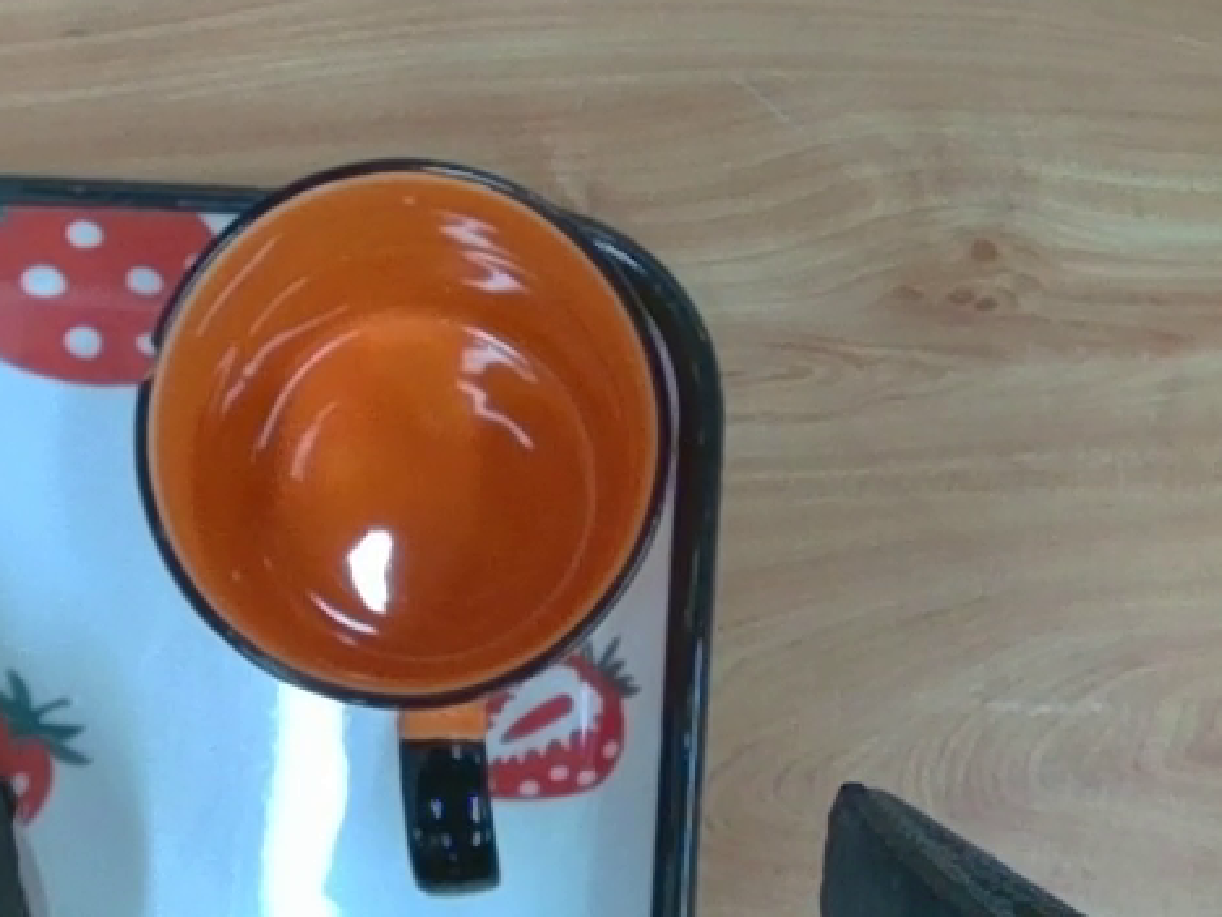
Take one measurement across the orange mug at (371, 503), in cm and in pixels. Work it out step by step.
True size ~ 8.9 cm
Endpoints: (292, 683), (511, 189)
Apparent size = sqrt((511 - 292)**2 + (683 - 189)**2) = 540 px
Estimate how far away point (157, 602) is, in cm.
36.4
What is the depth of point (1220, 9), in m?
0.362
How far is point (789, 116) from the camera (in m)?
0.365
